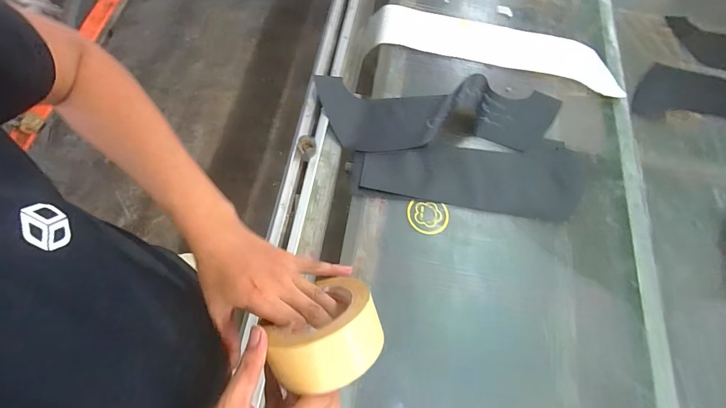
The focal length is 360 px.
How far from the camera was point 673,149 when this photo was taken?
2.580 feet

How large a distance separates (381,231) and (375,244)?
3.0 centimetres

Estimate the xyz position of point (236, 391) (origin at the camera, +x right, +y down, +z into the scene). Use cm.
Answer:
(-9.9, 14.7, 28.1)

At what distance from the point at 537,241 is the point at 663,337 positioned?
26.9 cm

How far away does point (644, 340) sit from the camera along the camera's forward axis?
630mm

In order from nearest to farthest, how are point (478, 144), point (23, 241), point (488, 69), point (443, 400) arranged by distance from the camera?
point (23, 241), point (443, 400), point (478, 144), point (488, 69)

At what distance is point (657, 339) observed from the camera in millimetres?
637

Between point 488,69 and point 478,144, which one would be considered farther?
point 488,69

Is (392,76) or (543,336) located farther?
(392,76)

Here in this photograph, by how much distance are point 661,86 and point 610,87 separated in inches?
6.54

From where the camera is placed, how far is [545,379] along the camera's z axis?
60.0 centimetres

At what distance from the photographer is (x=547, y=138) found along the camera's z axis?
773 mm

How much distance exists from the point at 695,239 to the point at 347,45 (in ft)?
2.732

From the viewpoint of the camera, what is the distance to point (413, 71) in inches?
32.74

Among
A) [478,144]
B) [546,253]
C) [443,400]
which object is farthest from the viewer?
[478,144]

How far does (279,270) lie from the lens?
0.358 meters

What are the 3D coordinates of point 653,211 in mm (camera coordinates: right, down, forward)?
(605, 16, 749)

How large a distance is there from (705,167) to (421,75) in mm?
633

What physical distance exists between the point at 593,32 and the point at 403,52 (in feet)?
1.506

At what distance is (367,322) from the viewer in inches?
12.93

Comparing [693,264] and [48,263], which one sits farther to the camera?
[693,264]

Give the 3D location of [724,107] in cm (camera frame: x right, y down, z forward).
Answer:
(86.2, -23.0, 85.8)

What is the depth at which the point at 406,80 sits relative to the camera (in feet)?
2.710
